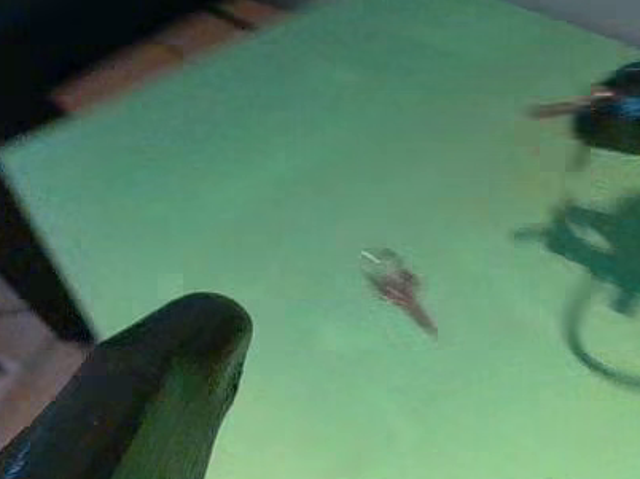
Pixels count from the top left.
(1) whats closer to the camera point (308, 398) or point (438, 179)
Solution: That's point (308, 398).
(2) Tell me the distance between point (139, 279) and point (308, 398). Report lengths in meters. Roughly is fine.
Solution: About 0.15 m.
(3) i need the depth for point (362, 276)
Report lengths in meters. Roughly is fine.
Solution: About 0.36 m.
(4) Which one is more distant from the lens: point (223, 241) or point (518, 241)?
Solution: That would be point (223, 241).
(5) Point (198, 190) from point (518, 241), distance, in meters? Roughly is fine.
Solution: Estimated: 0.22 m.
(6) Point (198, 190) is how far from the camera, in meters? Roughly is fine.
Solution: 0.46 m.
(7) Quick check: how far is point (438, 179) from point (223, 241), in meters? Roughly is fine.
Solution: Around 0.14 m.
